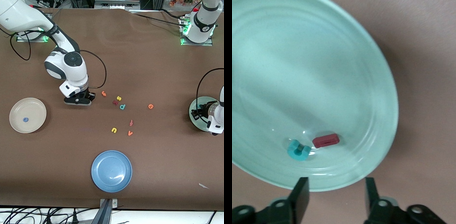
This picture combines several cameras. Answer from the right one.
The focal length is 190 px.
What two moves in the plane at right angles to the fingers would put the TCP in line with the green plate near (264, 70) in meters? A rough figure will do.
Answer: 0.07 metres left / 0.10 metres up
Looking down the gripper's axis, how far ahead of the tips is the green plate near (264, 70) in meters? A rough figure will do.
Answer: 0.02 metres
